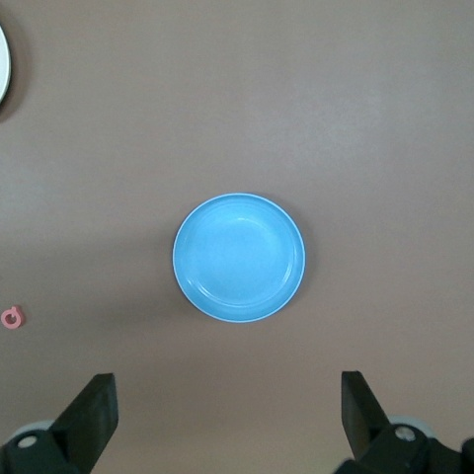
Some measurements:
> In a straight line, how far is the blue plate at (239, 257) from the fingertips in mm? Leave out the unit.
428
